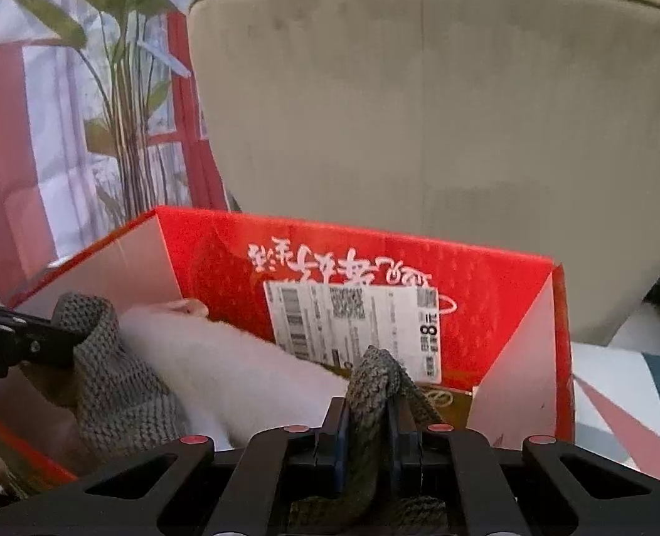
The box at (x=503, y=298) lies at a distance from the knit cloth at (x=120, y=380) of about 22.4 centimetres.
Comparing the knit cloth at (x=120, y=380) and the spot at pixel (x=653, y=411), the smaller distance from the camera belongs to the knit cloth at (x=120, y=380).
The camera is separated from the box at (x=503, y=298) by 27.9 centimetres.
